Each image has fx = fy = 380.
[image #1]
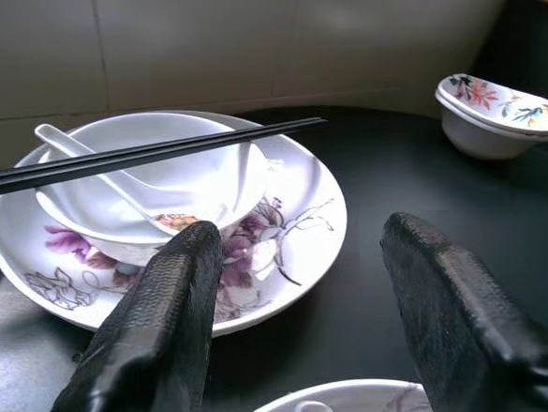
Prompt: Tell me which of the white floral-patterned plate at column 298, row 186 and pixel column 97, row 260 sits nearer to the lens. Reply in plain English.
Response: Pixel column 97, row 260.

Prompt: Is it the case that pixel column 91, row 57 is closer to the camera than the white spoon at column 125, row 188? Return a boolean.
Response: false

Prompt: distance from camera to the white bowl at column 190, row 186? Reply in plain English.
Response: The depth is 0.263 metres.

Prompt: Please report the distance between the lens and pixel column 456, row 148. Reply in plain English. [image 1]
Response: 0.432 metres.

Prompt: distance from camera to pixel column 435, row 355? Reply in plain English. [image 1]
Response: Looks like 0.072 metres.

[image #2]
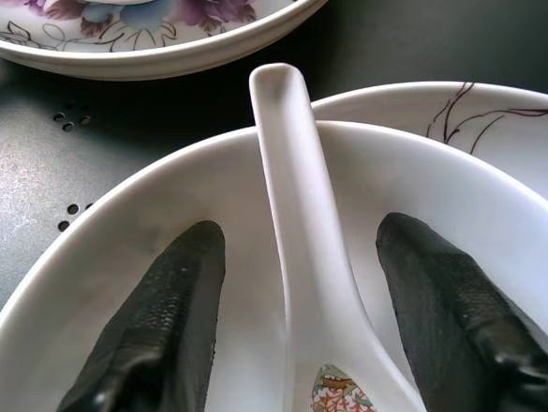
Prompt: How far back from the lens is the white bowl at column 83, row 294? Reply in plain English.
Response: Estimated at 0.087 metres.

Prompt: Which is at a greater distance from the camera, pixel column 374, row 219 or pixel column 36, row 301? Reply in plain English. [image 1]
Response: I'd go with pixel column 374, row 219.

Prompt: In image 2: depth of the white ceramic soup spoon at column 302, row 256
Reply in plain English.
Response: I'd estimate 0.095 metres.

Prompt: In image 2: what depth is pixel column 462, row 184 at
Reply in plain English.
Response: That's 0.094 metres.

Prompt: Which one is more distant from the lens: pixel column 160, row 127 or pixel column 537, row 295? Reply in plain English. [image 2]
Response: Pixel column 160, row 127 sits farther back.

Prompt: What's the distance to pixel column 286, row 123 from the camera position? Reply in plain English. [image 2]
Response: I'd say 0.102 metres.

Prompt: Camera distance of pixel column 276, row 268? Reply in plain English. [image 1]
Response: Looks like 0.244 metres.

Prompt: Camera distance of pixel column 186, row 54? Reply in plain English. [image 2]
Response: I'd say 0.128 metres.

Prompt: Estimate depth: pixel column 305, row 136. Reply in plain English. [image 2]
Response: Its depth is about 0.100 metres.

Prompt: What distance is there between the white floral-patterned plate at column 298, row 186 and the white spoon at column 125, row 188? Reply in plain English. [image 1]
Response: Just about 0.125 metres.

